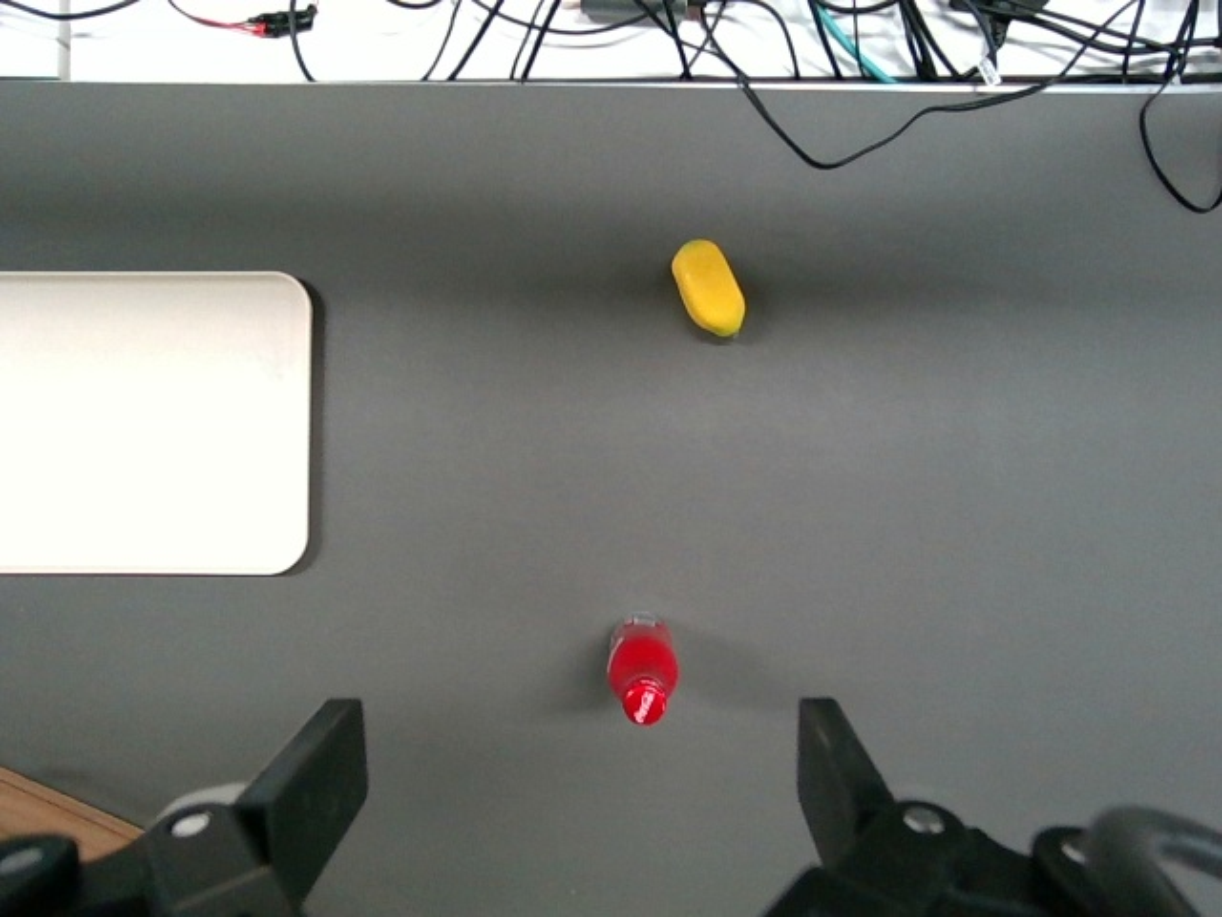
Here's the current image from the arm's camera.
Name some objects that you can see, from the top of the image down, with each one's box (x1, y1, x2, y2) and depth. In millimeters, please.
1. yellow object: [672, 239, 745, 338], 608 mm
2. white tray: [0, 273, 311, 575], 650 mm
3. red bottle: [607, 615, 680, 726], 485 mm

